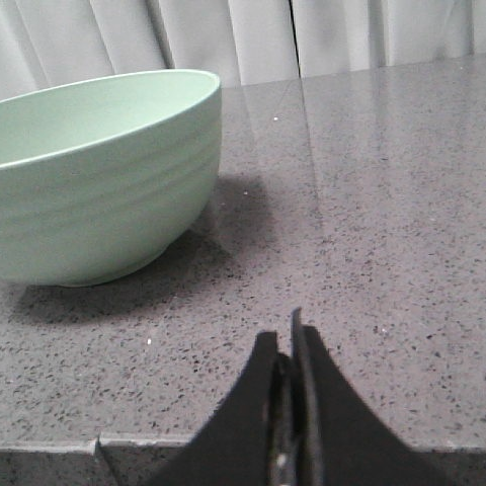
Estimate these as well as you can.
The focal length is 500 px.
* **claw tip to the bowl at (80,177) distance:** 15.3 centimeters.
